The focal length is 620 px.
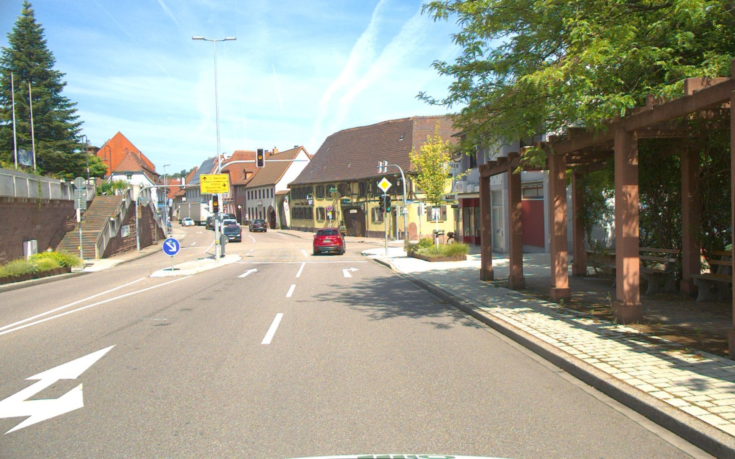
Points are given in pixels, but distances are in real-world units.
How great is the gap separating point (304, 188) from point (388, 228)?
1895 cm

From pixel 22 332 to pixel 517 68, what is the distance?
27.3ft

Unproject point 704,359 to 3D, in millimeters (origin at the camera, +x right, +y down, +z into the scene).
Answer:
(3479, 1342, 6496)

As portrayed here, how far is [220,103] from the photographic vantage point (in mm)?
36374

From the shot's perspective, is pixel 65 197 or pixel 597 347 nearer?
pixel 597 347

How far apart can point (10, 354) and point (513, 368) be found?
6.07 m

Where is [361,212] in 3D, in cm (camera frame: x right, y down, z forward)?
(-136, -142, 6912)

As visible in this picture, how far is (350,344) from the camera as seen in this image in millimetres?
8387

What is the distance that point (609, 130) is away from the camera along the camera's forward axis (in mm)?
9388

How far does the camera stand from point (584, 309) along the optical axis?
10.3 metres

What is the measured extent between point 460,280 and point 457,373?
9.99m

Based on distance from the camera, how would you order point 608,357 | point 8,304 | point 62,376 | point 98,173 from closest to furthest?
point 62,376
point 608,357
point 8,304
point 98,173

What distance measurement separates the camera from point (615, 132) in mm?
9197

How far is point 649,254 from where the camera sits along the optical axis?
43.7 ft

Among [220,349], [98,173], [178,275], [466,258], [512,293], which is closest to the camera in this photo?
[220,349]

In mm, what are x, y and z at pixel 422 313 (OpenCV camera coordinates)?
(897, 1557, 11453)

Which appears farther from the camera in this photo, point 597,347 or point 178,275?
point 178,275

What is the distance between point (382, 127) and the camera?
69790 mm

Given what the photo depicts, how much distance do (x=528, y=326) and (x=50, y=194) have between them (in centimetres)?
3579

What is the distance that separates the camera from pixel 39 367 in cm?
681

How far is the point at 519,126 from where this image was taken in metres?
10.1

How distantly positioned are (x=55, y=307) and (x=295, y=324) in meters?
6.16

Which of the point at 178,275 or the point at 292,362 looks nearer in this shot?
the point at 292,362
